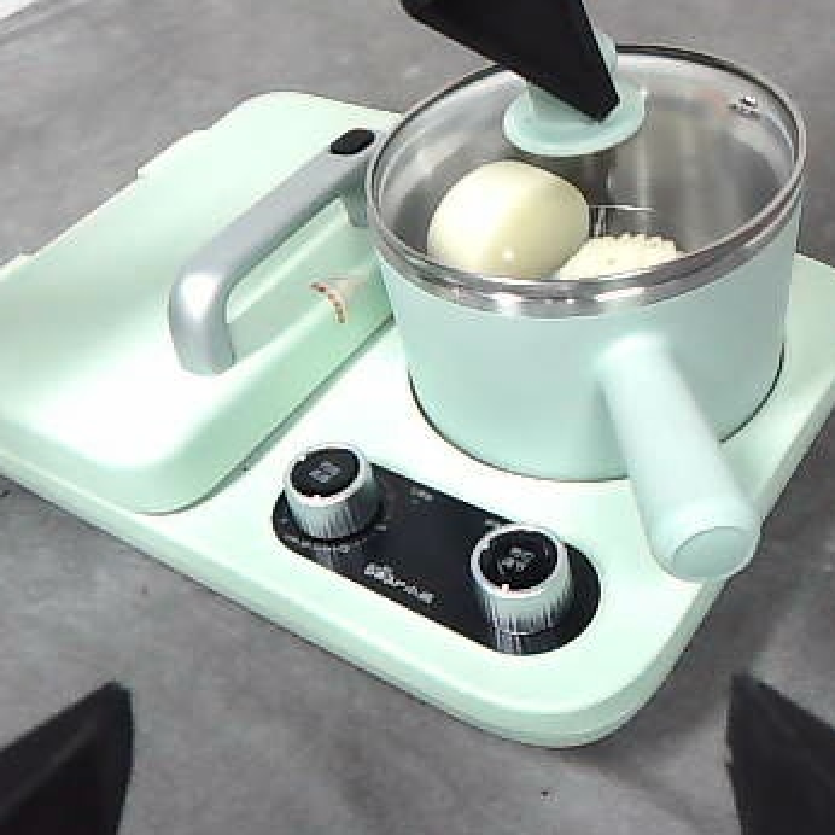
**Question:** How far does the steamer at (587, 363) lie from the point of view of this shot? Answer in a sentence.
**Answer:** From the viewpoint of this photo, the steamer at (587, 363) is 36.1 centimetres away.

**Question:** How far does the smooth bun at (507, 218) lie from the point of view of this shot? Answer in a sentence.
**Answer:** From the viewpoint of this photo, the smooth bun at (507, 218) is 41.4 centimetres away.

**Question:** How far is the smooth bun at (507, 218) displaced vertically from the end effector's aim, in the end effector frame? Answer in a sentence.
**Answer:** The TCP, moving up or down in the tool frame to center on the smooth bun at (507, 218), needs to go 0.6 centimetres up.

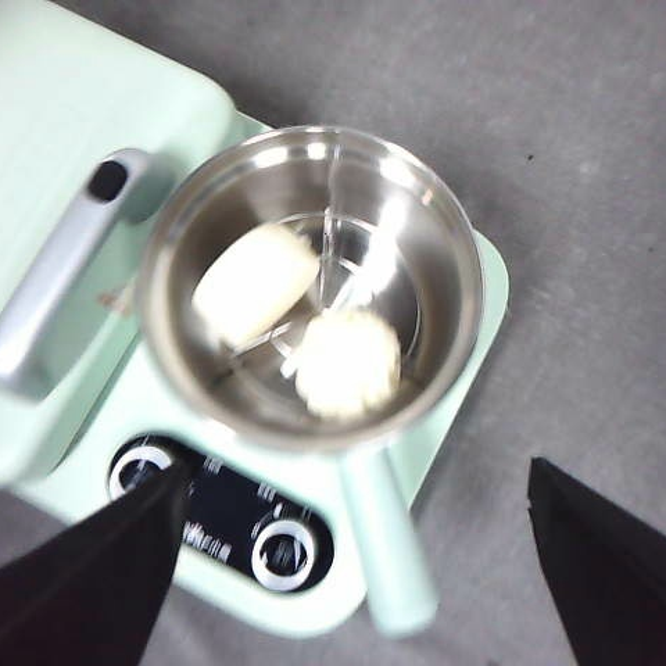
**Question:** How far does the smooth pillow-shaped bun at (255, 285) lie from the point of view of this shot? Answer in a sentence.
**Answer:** From the viewpoint of this photo, the smooth pillow-shaped bun at (255, 285) is 29.1 centimetres away.

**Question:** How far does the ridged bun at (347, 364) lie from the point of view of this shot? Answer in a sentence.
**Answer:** From the viewpoint of this photo, the ridged bun at (347, 364) is 29.5 centimetres away.

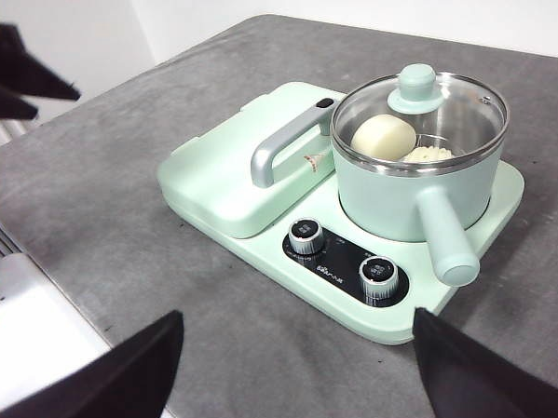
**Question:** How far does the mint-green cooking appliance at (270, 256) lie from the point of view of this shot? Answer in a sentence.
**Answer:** From the viewpoint of this photo, the mint-green cooking appliance at (270, 256) is 41.4 centimetres away.

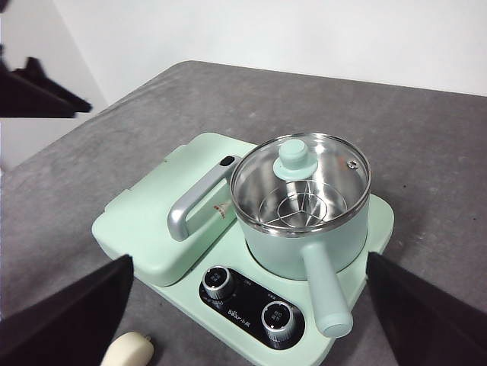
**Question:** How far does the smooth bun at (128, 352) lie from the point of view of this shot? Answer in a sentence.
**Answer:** From the viewpoint of this photo, the smooth bun at (128, 352) is 38.8 centimetres away.

